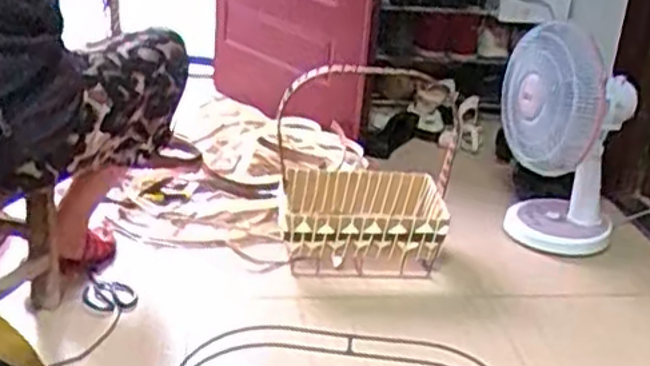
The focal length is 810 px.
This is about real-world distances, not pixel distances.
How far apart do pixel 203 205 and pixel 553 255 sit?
80.6 cm

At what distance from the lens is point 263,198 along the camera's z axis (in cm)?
184.6

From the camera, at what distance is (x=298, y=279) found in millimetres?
1682

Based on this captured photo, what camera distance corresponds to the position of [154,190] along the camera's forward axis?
1917mm

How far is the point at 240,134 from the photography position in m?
2.20

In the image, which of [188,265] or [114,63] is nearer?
[114,63]

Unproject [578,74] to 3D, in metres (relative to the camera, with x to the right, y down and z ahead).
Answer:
(0.524, -0.225, 1.670)

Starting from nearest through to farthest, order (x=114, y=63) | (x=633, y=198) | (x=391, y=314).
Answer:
(x=114, y=63) < (x=391, y=314) < (x=633, y=198)

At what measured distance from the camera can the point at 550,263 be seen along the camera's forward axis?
1.82 m

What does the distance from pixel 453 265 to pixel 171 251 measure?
618 millimetres

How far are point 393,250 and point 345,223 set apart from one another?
0.371ft

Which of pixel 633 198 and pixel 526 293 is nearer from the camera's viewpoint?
pixel 526 293

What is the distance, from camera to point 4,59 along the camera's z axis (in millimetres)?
1142

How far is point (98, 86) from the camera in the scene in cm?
135.7

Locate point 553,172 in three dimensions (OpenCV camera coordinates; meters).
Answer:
(0.517, -0.023, 1.831)

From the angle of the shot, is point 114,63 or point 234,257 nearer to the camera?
point 114,63

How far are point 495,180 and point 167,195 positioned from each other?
0.88m

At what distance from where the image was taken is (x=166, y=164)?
78.16 inches

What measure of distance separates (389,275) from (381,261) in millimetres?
36

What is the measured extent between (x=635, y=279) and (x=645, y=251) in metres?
0.14

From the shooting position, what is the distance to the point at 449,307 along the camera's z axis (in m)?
1.66

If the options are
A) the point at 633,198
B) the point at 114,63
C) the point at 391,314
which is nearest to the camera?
the point at 114,63

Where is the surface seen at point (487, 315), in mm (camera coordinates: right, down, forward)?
(333, 271, 1652)
